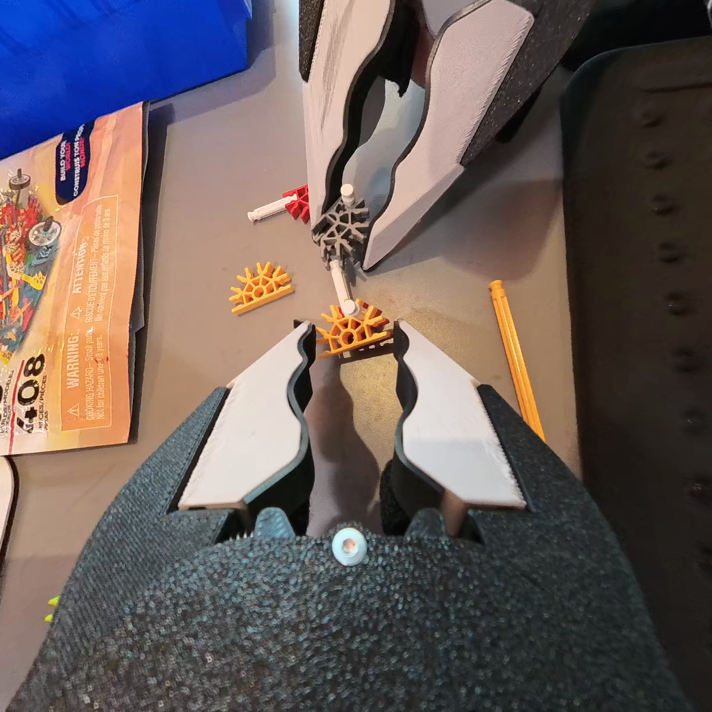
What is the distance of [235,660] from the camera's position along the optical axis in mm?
40

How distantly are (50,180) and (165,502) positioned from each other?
293mm

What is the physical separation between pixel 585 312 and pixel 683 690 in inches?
4.93

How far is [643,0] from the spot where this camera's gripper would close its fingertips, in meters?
0.230

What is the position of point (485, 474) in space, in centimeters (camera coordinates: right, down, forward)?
(2.9, 2.7, 6.7)

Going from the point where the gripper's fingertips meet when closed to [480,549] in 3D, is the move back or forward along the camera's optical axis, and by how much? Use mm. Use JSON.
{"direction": "back", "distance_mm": 101}

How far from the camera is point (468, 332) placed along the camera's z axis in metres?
0.146

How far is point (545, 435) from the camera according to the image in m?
0.129

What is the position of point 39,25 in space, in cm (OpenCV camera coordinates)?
(-19.3, -20.1, 18.2)

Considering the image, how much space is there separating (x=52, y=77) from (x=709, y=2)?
1.344ft

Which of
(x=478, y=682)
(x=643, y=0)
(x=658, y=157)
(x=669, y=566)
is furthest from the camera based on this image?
(x=643, y=0)

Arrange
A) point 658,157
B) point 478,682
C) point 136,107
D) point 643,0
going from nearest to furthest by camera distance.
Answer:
1. point 478,682
2. point 658,157
3. point 643,0
4. point 136,107

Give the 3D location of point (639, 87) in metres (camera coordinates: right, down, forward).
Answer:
(0.127, -0.120, 0.133)

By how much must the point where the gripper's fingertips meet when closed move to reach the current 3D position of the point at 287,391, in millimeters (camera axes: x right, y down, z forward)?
(-21, 26, -60)

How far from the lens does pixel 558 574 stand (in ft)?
0.168

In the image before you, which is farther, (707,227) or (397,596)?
(707,227)

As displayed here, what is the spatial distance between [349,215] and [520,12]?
0.083m

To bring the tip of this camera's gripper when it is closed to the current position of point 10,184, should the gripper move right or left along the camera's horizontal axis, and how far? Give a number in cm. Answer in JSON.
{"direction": "left", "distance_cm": 27.2}

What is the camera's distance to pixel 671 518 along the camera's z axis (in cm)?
9.9

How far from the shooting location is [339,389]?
0.504 ft

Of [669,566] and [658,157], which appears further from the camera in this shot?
[658,157]

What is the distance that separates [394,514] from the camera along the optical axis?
0.442ft

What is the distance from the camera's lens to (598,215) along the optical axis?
0.130 meters

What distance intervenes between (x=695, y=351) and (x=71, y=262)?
32.2 centimetres

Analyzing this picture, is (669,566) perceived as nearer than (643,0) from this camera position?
Yes

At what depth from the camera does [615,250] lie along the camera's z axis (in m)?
0.123

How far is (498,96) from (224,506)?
14.5 cm
